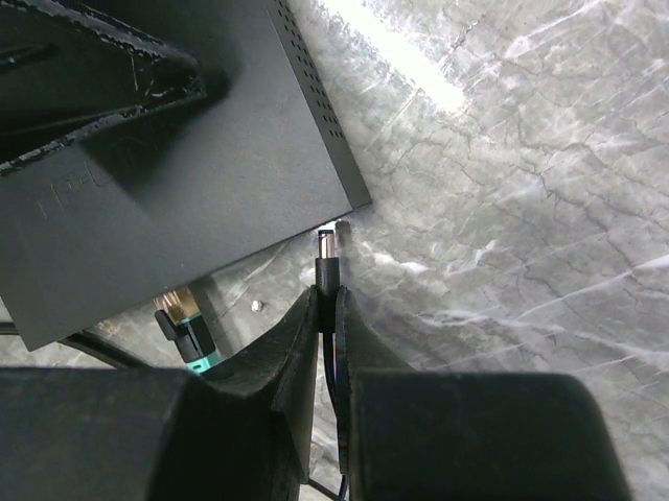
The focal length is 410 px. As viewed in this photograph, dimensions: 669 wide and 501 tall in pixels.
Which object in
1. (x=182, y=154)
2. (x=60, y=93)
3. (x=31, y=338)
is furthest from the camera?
(x=31, y=338)

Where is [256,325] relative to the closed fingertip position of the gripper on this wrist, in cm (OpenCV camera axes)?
(-2.9, 1.3, 1.8)

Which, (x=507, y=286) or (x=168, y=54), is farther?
(x=507, y=286)

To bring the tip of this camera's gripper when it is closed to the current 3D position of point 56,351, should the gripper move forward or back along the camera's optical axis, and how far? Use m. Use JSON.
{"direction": "forward", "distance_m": 0.056}

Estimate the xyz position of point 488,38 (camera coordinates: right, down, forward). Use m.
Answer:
(0.044, -0.063, 0.123)

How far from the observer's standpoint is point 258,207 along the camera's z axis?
125 mm

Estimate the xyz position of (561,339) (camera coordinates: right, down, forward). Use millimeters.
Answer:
(72, 30, 134)

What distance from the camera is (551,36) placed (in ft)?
0.388

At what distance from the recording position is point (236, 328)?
0.559 feet

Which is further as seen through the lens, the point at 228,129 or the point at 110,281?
the point at 110,281

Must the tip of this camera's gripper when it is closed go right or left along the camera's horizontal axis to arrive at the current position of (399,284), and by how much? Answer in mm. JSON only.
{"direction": "right", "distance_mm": 26}

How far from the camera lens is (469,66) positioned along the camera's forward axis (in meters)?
0.126

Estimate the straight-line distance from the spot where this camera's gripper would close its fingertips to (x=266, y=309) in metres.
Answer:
0.030

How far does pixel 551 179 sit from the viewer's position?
126 mm

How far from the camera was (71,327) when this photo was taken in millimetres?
156

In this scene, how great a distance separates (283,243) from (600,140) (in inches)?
4.29

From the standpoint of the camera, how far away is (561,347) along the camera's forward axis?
13.4 centimetres

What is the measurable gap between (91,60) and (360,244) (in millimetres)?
95

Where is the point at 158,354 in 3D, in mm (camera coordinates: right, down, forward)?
(-84, 48, 186)

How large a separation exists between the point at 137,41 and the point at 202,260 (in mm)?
65

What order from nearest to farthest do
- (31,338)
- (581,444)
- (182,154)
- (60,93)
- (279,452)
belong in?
1. (581,444)
2. (279,452)
3. (60,93)
4. (182,154)
5. (31,338)

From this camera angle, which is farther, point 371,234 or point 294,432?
point 371,234

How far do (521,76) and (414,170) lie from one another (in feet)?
0.137

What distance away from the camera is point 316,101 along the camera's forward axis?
12.4 centimetres

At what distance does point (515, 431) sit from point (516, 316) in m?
0.115

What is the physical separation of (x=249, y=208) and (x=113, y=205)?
5.3cm

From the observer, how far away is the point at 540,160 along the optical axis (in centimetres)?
12.5
